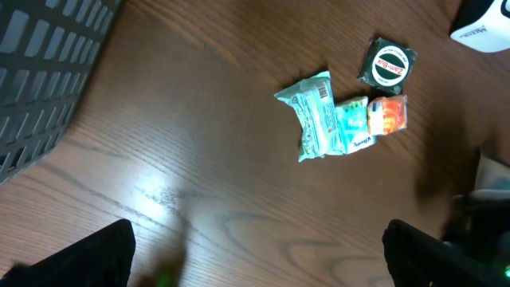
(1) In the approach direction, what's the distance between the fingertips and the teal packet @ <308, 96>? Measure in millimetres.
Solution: 268 millimetres.
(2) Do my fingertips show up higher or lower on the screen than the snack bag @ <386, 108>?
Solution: Lower.
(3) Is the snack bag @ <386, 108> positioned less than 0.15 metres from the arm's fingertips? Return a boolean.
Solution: False
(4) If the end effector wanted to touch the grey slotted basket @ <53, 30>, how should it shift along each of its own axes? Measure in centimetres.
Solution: 15.8 centimetres to the left, 6.4 centimetres up, 14.7 centimetres forward.
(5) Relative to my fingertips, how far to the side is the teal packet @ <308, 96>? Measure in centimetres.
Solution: 6.9 centimetres to the right.
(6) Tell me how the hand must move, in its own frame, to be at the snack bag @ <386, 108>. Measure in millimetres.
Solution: 180 millimetres to the right, 40 millimetres down, 272 millimetres forward.
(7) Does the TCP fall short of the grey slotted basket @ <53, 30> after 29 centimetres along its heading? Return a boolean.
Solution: False
